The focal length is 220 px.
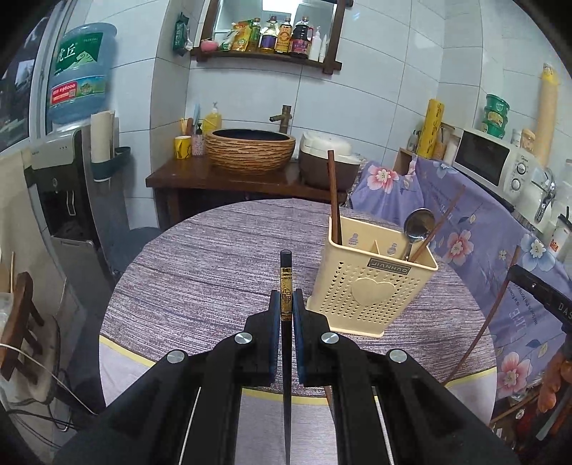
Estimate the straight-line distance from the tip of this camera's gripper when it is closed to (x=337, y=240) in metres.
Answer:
0.157

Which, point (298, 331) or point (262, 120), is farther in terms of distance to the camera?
point (262, 120)

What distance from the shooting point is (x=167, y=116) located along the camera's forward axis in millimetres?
766

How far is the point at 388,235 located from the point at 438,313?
0.240 metres

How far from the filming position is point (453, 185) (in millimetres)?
767

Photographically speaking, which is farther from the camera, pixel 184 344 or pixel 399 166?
pixel 399 166

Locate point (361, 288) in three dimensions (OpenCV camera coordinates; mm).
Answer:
(90, 59, 251)

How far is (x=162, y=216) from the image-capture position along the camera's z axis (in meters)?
0.893

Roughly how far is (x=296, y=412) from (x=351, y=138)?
1.279 meters

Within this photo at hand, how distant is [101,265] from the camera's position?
25.11 inches

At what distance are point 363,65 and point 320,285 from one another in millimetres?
1246

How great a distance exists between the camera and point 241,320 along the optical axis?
30.3cm

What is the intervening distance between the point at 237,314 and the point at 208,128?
38.93 inches

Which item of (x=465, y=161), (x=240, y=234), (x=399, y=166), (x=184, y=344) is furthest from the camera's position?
(x=399, y=166)

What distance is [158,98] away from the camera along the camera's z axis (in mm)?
629

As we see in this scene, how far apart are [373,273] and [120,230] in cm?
101.0

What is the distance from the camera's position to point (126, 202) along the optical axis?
2.610 feet

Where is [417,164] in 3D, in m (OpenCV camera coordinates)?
(0.721, -0.417, 1.005)

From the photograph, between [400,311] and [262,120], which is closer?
[400,311]

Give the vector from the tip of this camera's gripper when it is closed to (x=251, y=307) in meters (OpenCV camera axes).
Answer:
(-0.054, 0.069, 0.195)

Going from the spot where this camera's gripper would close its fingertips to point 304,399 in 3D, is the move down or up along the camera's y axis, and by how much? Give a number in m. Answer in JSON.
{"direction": "down", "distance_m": 0.160}

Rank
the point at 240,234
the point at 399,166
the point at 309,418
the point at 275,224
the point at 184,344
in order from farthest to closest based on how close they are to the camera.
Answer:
the point at 399,166 > the point at 275,224 > the point at 240,234 > the point at 184,344 > the point at 309,418

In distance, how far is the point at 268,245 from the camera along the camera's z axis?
462 mm

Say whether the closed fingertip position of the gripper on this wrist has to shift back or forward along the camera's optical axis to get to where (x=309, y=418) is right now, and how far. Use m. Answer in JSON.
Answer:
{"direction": "forward", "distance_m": 0.065}

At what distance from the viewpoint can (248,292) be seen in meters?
0.352

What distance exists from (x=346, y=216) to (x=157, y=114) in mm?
830

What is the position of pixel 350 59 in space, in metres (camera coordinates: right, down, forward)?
(0.349, -0.984, 0.852)
